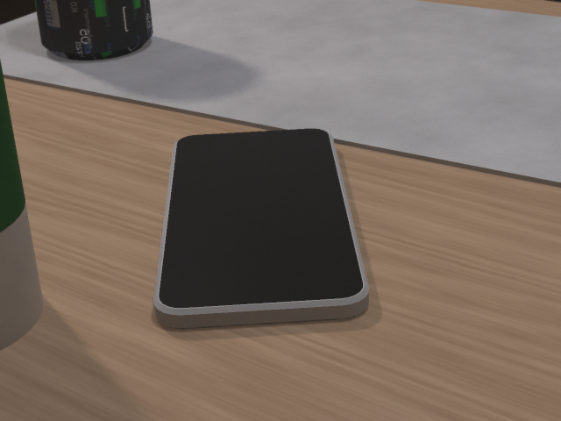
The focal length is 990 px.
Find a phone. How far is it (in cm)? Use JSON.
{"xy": [258, 232], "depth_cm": 37.0}
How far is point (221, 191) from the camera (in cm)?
40.3
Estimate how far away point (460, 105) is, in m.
0.492
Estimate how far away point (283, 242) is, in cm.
36.2
